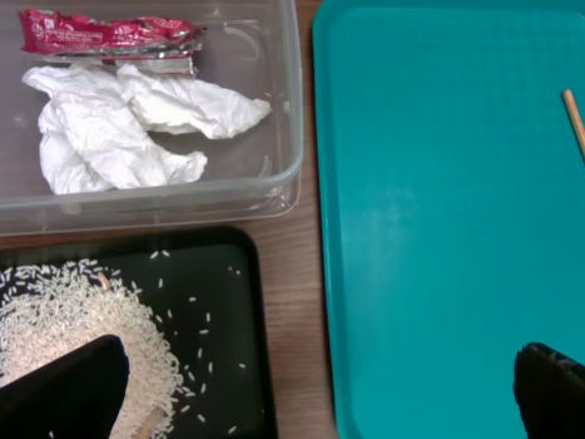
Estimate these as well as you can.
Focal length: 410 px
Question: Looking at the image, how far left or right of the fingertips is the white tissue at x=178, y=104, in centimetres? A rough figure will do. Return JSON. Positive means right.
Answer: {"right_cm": -11}

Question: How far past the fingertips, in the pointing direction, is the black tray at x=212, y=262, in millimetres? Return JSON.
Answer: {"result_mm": 204}

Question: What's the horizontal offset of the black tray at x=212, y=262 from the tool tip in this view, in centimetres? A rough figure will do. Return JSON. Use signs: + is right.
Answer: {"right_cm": -9}

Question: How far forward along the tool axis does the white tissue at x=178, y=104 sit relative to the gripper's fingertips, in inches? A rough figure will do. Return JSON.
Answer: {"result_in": 9}

